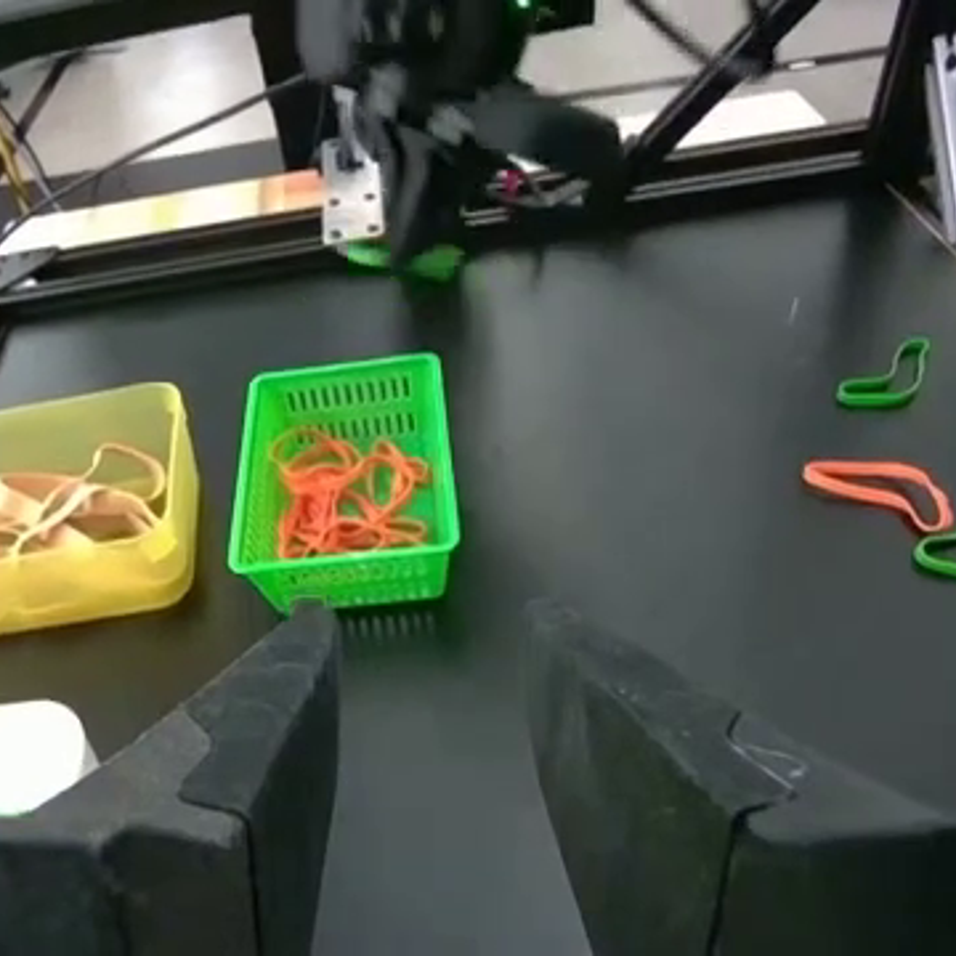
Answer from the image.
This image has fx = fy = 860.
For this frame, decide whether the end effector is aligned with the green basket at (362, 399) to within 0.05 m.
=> nope
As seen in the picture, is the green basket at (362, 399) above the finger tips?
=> Yep.
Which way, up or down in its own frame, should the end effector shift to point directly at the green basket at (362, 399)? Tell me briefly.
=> It's down.
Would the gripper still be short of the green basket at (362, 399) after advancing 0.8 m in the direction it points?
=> nope
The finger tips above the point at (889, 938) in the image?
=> Yep.
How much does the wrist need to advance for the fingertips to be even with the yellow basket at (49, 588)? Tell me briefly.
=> 0.313 m in the pointing direction.
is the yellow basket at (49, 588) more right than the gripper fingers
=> nope
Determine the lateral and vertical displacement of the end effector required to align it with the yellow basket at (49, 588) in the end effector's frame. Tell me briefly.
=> The gripper should go 0.174 m left and 0.151 m down.
